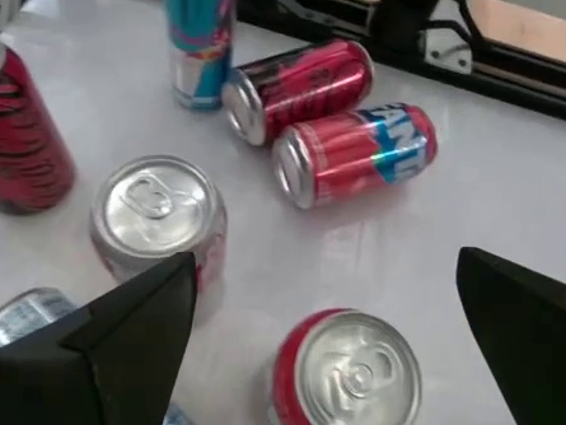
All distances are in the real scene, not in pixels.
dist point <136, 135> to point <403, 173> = 220 millimeters.
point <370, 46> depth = 422 millimeters.
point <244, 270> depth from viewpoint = 309 millimeters.
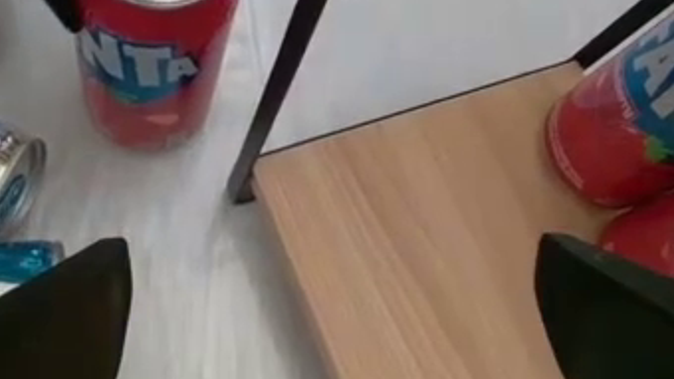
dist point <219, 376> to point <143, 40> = 159 millimeters.
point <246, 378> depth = 302 millimeters.
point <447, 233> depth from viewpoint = 306 millimeters.
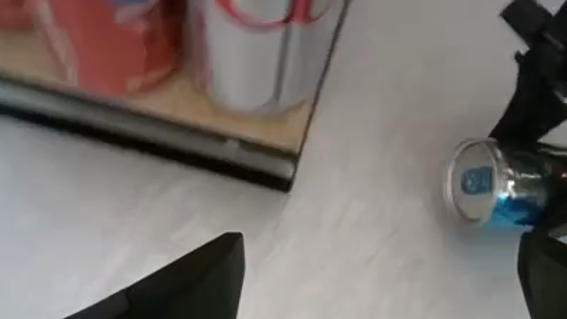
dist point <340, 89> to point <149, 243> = 162 millimeters.
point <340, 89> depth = 327 millimeters.
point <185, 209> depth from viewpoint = 271 millimeters.
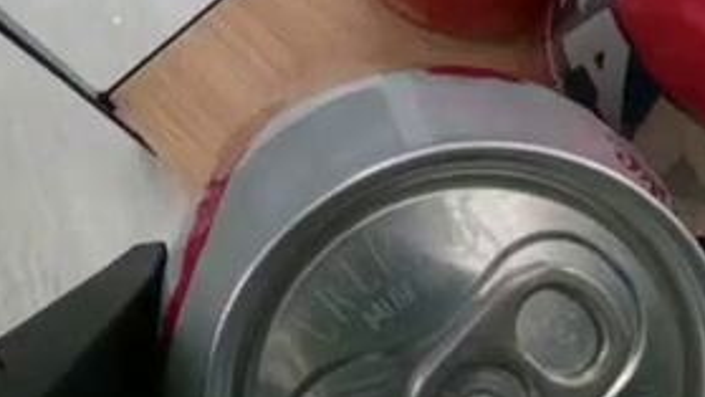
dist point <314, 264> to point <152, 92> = 150 millimeters.
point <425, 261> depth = 81 millimeters.
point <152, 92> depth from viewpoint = 217 millimeters.
